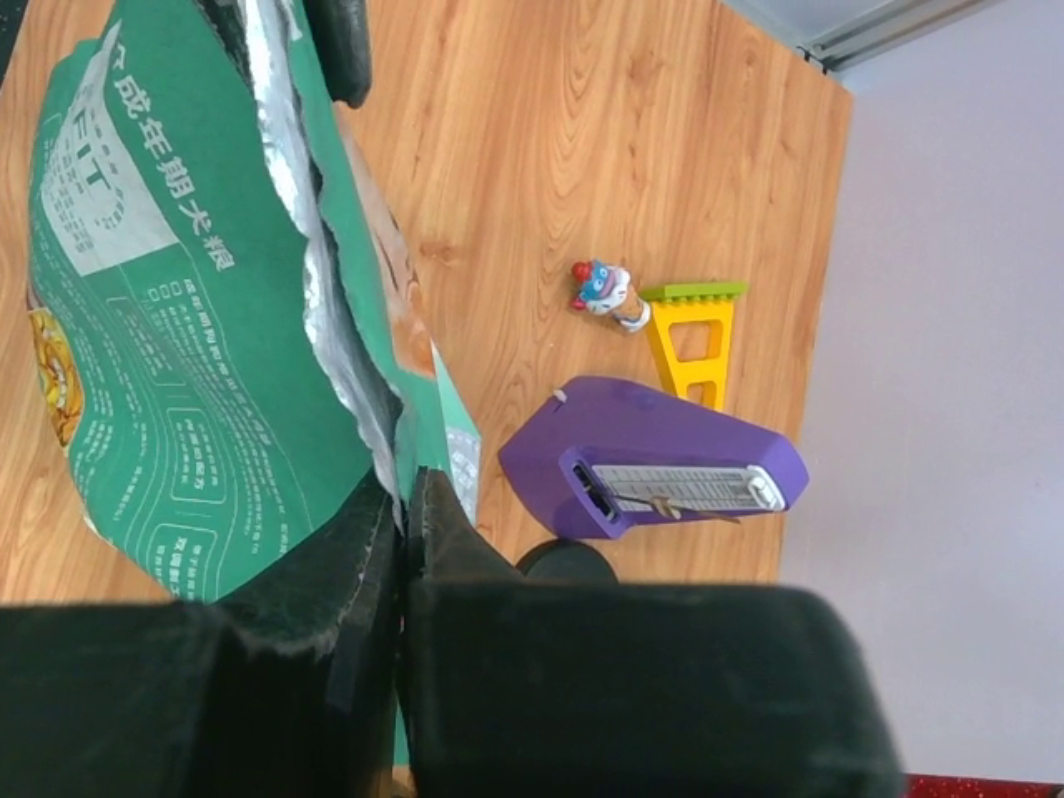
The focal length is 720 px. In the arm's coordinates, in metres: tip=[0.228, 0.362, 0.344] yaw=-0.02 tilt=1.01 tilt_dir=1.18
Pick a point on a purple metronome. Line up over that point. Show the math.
Purple metronome: pixel (624, 458)
Where the gripper would land: (167, 443)
Offset right in the picture: about 0.263 m
Offset up in the picture: about -0.012 m
Picture right, in the arm's axes = (cos(yaw), sin(yaw)) = (cos(-0.02), sin(-0.02)) = (1.000, -0.020)
Picture up, in the arm's axes = (-sin(yaw), cos(yaw)) = (0.020, 1.000)
Move = offset right * picture right + offset up * picture up = 0.263 * (1.000, -0.020) + (-0.012) * (0.020, 1.000) = (0.263, -0.017) m
Goal = tip + move = (0.228, 0.362) + (0.263, -0.017) = (0.491, 0.345) m
Distance to move = sqrt(0.263^2 + (-0.017)^2) = 0.264 m
Already lined up (within 0.02 m)? 0.264 >= 0.02, so no
